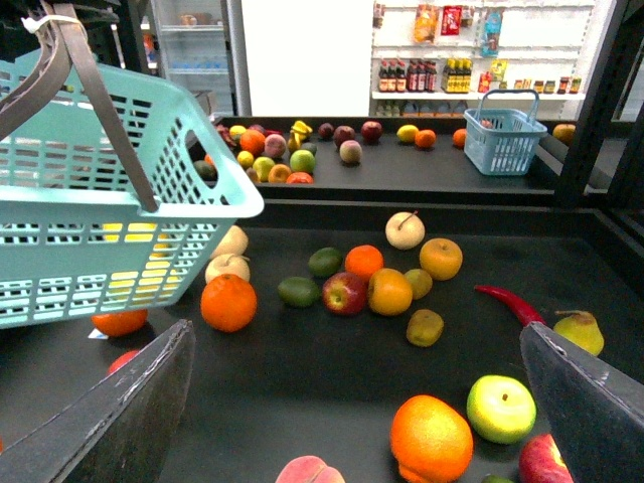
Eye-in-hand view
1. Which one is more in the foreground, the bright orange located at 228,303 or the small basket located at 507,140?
That would be the bright orange.
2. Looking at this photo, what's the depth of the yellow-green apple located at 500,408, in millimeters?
That's 512 millimeters.
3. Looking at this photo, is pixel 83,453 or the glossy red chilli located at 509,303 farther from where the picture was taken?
The more distant is the glossy red chilli located at 509,303.
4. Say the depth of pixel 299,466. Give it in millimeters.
Depth: 457 millimeters.
